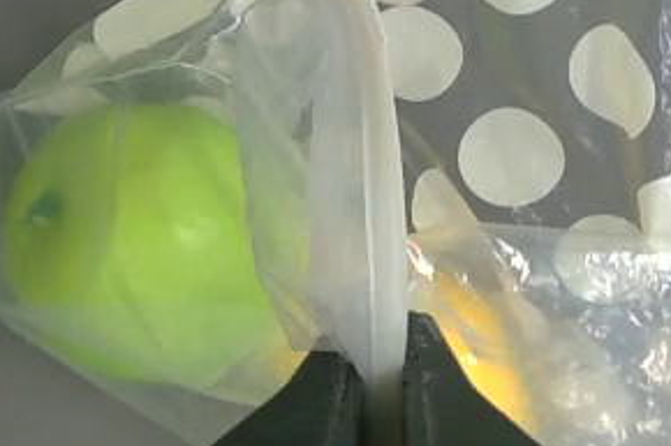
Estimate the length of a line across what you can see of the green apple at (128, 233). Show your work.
Physical span ~ 7.4 cm
Edge pixels: (100, 108), (161, 381)
Span in the image = sqrt((161 - 100)**2 + (381 - 108)**2) = 280 px
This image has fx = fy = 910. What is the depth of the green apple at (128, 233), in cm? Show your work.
Distance from the camera = focal length * physical span / span in the image = 910 * 7.4 / 280 = 24.1 cm
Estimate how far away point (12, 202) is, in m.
0.250
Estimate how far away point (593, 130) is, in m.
0.235
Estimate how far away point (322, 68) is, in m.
0.134
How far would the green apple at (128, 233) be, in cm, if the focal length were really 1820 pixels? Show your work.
Distance from the camera = focal length * physical span / span in the image = 1820 * 7.4 / 280 = 48.1 cm
